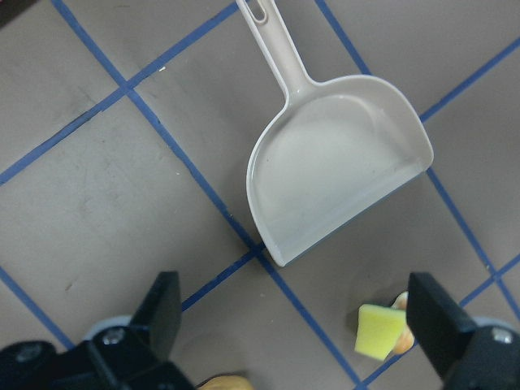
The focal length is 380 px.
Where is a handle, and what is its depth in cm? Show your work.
Position in the image: (270, 32)
Endpoints: (262, 51), (290, 37)
Span in pixels = √((290 - 262)² + (51 - 37)²) = 31 px
True span ≈ 3.7 cm
Distance = focal length × true span / span in pixels = 380 × 3.7 / 31 = 45.4 cm
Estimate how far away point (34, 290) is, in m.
0.414
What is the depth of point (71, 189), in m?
0.415
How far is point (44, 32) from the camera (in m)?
0.403
